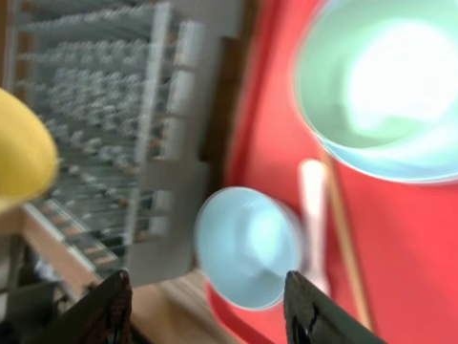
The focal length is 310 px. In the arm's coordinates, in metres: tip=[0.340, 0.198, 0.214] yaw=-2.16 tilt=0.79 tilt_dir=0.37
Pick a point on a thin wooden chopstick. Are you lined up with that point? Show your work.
Thin wooden chopstick: pixel (342, 225)
Going straight down, the gripper lands at: (372, 212)
Error right in the picture ≈ -0.024 m
Error up in the picture ≈ -0.014 m
Picture right, in the arm's axes = (cos(yaw), sin(yaw)) = (cos(-2.16), sin(-2.16)) = (-0.556, -0.831)
Picture up, in the arm's axes = (-sin(yaw), cos(yaw)) = (0.831, -0.556)
Move = error right · picture right + error up · picture up = -0.024 · (-0.556, -0.831) + (-0.014) · (0.831, -0.556) = (0.002, 0.028) m
Target = tip + move = (0.340, 0.198) + (0.002, 0.028) = (0.342, 0.226) m
Distance to move = √(0.002² + 0.028²) = 0.028 m
Lined up (within 0.02 m)? 0.028 ≥ 0.02, so no
